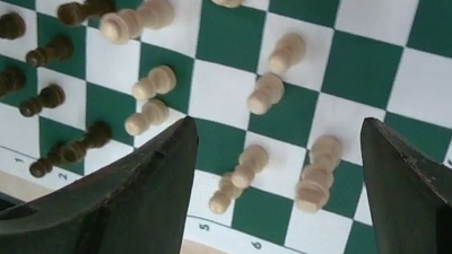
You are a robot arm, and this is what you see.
Should a planner that only sees the left half of the picture be able to grasp the board @ (417, 34)?
no
Would cropping away the left half of this picture keep the dark brown pawn @ (101, 3) in view?
no
